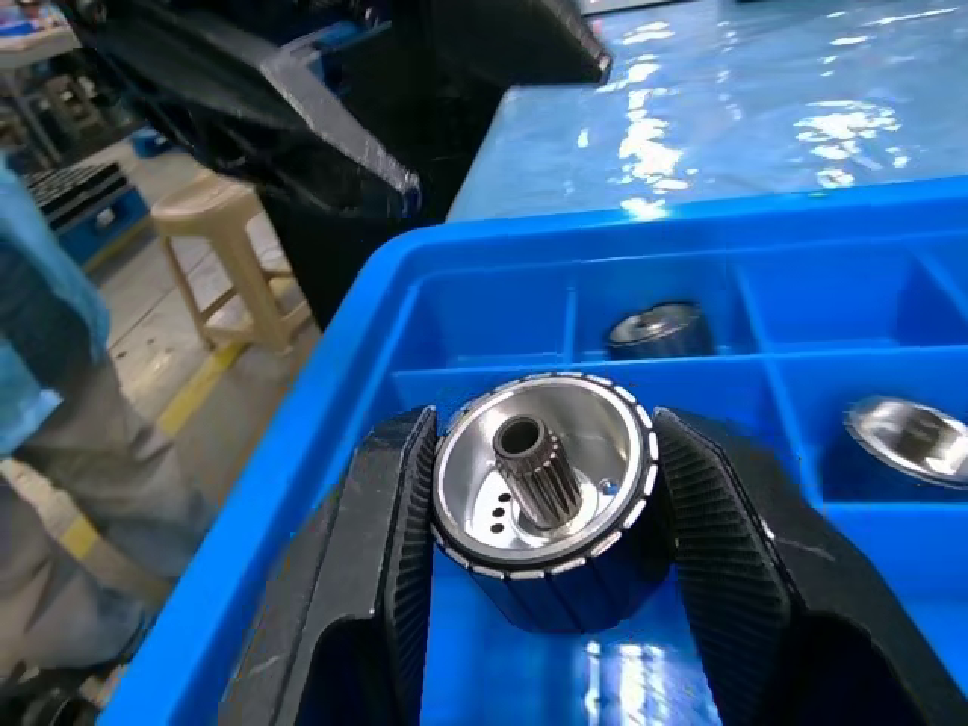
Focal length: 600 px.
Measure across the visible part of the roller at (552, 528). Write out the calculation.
Real span ≈ 4.1 cm
Opposite edges: (552, 374), (552, 631)
Span in pixels = 631 − 374 = 257 px
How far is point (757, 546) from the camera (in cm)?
6.5
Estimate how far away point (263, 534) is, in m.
0.125
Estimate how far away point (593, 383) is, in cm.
9.9
